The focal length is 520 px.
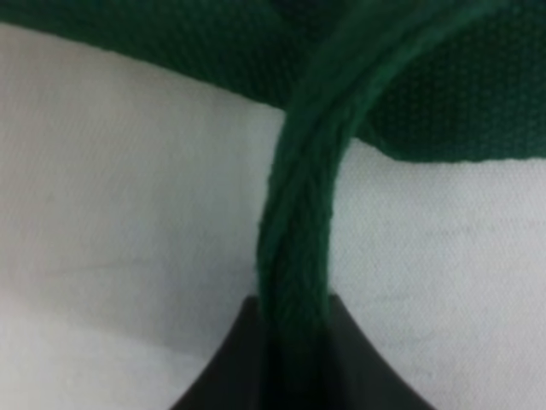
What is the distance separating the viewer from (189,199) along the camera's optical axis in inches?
5.33

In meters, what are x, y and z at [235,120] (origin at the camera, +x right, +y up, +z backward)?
(-0.011, 0.022, -0.130)

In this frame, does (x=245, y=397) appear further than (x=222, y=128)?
No

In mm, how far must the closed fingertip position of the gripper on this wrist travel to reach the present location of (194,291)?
34

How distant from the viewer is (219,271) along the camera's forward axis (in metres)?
0.141

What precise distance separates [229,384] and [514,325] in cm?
9.6

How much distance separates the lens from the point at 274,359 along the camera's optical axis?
0.346 feet

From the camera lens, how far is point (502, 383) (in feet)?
0.495

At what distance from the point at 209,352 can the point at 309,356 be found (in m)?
0.055

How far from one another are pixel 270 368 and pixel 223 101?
65 millimetres

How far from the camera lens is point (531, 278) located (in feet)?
0.464

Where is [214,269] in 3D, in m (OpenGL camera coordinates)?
(-0.017, -0.017, -0.141)

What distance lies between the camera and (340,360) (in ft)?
0.298

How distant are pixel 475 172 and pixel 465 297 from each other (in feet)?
0.115

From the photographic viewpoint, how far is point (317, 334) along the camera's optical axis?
10.3cm

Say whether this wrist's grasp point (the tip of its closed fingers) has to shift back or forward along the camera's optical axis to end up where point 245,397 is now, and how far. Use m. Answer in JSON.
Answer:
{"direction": "back", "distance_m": 0.043}

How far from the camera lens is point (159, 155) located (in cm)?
13.2

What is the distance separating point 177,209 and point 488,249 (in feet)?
0.273

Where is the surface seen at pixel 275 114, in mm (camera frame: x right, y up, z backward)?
(0, 23, -130)

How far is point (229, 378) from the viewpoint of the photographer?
8.6cm

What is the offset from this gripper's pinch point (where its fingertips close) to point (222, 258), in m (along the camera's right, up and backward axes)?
(-0.018, 0.016, -0.017)

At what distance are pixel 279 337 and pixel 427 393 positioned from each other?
71 millimetres

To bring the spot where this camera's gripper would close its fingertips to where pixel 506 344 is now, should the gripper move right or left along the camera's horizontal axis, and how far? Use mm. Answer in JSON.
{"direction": "right", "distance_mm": 61}

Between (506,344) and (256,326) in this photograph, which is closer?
(256,326)

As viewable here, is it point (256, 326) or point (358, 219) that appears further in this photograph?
point (358, 219)
